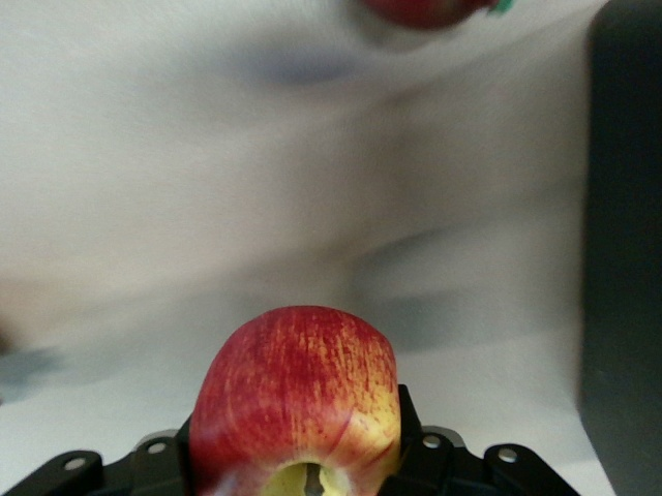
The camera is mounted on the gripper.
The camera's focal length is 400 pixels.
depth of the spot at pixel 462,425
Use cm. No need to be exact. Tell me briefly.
Depth: 24 cm.

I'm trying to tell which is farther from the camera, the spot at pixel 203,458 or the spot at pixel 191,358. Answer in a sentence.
The farther one is the spot at pixel 191,358.

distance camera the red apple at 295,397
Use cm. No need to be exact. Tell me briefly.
Approximately 11 cm.

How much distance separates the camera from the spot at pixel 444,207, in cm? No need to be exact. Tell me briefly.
Somewhere near 16 cm.

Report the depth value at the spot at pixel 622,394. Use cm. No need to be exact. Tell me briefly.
Looks like 17 cm.

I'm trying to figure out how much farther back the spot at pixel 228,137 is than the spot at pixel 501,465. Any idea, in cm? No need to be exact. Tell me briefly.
5 cm farther.

